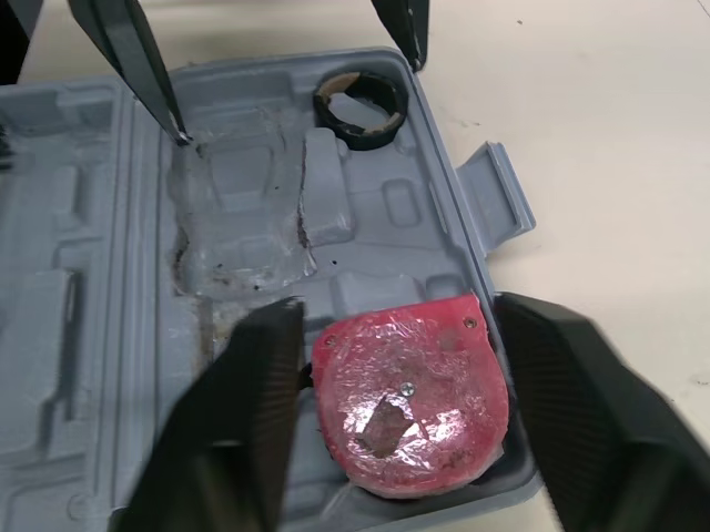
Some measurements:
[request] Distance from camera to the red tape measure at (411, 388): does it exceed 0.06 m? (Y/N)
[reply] Y.
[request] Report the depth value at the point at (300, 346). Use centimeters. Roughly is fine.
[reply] 11 cm.
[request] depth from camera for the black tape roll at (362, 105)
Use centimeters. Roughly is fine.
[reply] 21 cm.
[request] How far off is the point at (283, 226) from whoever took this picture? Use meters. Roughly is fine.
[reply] 0.18 m.
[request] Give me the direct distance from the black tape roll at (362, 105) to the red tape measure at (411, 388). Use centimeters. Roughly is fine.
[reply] 14 cm.
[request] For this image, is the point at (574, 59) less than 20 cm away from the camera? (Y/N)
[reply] N.
